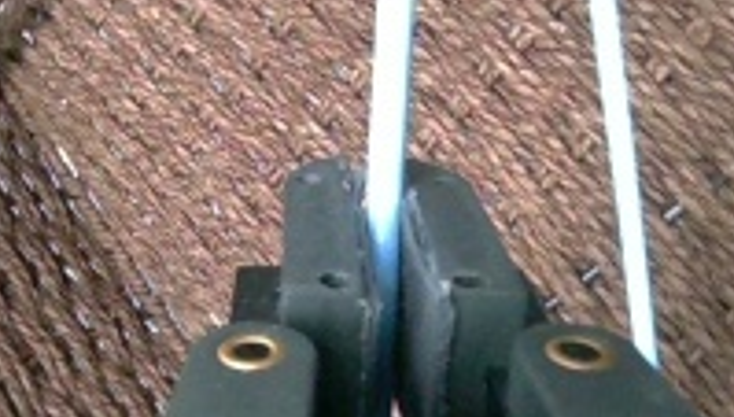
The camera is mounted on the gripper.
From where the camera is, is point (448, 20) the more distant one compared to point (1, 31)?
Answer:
No
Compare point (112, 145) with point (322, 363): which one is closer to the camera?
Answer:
Should be point (322, 363).
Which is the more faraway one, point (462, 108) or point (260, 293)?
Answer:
Point (462, 108) is further away.
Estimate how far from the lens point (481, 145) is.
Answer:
Close to 20.6 centimetres.
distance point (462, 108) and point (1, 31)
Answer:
approx 16.4 centimetres
